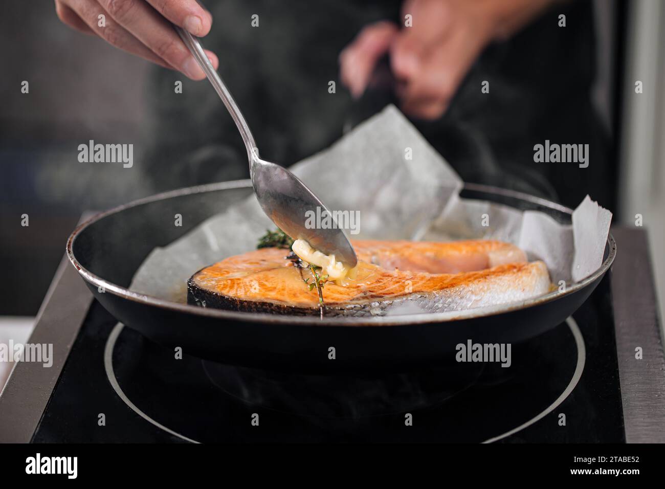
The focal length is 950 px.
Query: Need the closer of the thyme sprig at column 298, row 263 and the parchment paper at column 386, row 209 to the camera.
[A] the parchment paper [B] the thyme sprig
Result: B
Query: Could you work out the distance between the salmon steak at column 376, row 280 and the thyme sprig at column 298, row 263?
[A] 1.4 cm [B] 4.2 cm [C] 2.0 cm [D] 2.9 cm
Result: B
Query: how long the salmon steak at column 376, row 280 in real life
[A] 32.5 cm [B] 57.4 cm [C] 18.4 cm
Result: C
